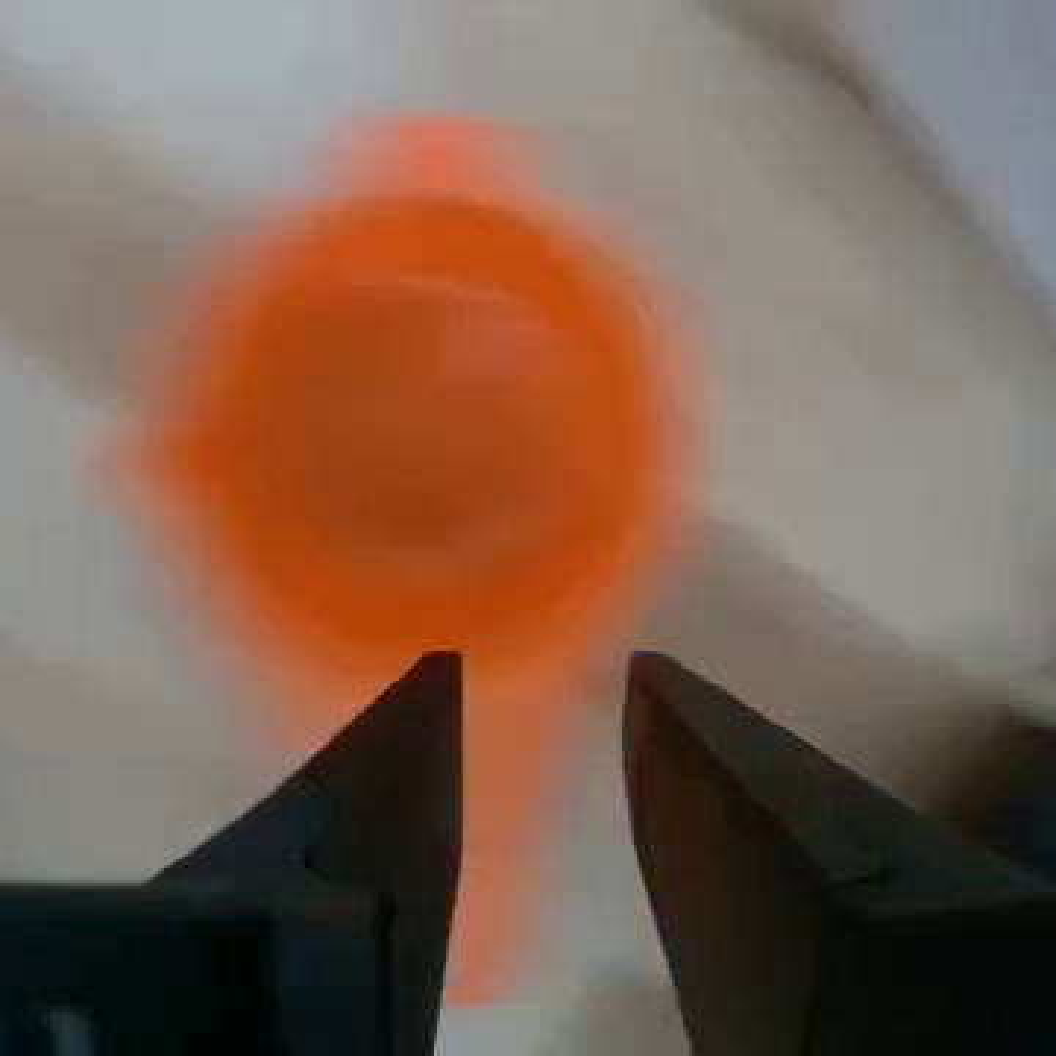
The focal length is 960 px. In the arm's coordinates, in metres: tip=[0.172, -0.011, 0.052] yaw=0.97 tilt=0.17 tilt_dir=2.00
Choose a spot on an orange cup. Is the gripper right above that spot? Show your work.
Orange cup: pixel (418, 441)
Where the gripper would land: (480, 553)
Gap right in the image ≈ -0.011 m
Gap up in the image ≈ 0.021 m
Image right, in the arm's axes = (cos(yaw), sin(yaw)) = (cos(0.97), sin(0.97)) = (0.565, 0.825)
Image up, in the arm's axes = (-sin(yaw), cos(yaw)) = (-0.825, 0.565)
Move = gap right * image right + gap up * image up = -0.011 * (0.565, 0.825) + 0.021 * (-0.825, 0.565) = (-0.024, 0.003) m
Target = tip + move = (0.172, -0.011) + (-0.024, 0.003) = (0.148, -0.008) m
Distance to move = sqrt((-0.024)^2 + 0.003^2) = 0.024 m
Lined up (within 0.02 m)? 0.024 >= 0.02, so no
